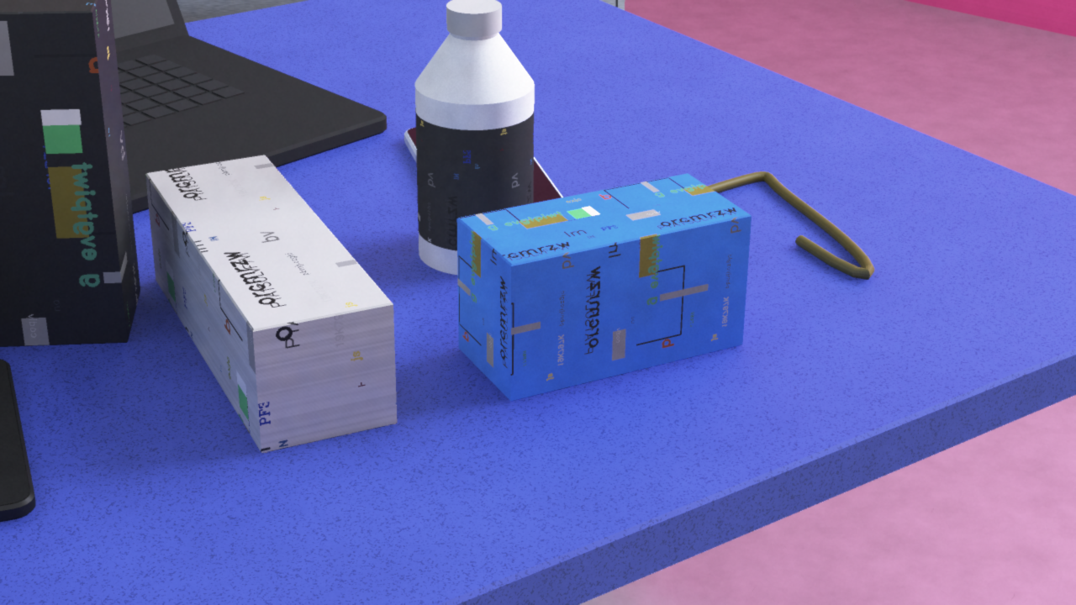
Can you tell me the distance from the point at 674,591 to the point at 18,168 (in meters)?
1.23

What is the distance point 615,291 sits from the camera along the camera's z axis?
863 mm

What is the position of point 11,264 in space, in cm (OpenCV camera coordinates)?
(-26.6, -1.9, 88.7)

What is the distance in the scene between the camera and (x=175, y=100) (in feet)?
3.94

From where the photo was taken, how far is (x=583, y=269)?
0.85m

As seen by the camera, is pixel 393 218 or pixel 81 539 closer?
pixel 81 539

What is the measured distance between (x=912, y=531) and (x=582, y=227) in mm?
1306

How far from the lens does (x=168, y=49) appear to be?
4.258 feet

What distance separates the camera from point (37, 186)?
0.87 metres

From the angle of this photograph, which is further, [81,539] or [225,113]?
[225,113]

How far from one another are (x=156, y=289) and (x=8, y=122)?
0.15 metres

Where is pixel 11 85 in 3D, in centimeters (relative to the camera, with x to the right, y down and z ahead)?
(-25.3, -10.4, 84.5)

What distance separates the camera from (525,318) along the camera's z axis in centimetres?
84.5

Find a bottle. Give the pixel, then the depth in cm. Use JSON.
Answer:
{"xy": [471, 129], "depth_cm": 94.8}

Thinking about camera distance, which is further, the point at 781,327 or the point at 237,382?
the point at 781,327

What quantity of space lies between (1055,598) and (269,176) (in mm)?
1297

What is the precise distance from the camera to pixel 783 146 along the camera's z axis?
1169 millimetres

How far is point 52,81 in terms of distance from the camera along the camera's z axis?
0.85 meters
